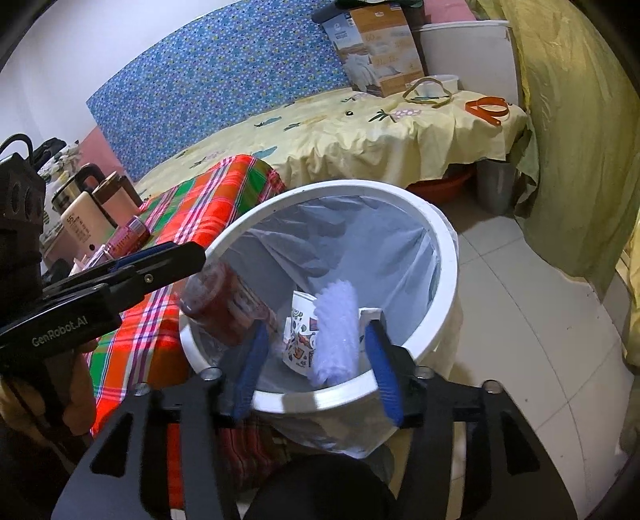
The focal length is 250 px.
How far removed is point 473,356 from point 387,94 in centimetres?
113.8

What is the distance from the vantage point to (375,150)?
0.572 metres

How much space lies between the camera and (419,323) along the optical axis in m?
0.183

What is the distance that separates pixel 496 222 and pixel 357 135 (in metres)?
0.671

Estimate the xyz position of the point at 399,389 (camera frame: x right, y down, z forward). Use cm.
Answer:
(2.8, 4.1, 7.1)

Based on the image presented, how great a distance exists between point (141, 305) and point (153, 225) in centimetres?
22.1

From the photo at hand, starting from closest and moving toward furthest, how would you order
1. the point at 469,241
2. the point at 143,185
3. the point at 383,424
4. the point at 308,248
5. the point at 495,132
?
the point at 383,424 < the point at 308,248 < the point at 495,132 < the point at 469,241 < the point at 143,185

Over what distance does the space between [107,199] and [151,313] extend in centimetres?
43.3

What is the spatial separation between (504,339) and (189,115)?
73.10 inches

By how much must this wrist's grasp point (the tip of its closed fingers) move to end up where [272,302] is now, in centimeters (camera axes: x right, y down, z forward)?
(-5.4, 1.2, 19.2)

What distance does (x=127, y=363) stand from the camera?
0.582ft

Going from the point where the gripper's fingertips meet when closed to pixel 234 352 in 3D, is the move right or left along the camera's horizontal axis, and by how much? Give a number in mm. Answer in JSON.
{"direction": "left", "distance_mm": 32}

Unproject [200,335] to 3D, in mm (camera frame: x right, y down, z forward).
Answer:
(-93, 57, 185)

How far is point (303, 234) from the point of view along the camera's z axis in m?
0.306

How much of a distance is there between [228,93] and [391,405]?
1.612 metres

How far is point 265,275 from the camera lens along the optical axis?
0.308 meters

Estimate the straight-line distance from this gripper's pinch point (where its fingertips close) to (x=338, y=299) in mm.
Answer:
70

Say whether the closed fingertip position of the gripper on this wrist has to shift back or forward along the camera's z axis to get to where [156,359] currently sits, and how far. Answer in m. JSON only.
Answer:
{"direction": "forward", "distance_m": 0.043}

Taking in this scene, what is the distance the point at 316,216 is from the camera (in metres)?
0.291

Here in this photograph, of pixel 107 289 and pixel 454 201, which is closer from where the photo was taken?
pixel 107 289

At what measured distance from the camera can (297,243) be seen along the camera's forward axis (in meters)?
0.309

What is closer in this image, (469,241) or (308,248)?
(308,248)

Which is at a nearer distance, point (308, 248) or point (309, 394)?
point (309, 394)

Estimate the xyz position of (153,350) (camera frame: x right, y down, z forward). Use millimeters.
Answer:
(-143, 76, 180)

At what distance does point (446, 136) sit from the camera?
0.536 metres

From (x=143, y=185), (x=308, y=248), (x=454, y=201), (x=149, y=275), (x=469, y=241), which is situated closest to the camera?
(x=149, y=275)

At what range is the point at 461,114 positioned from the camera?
1.727 ft
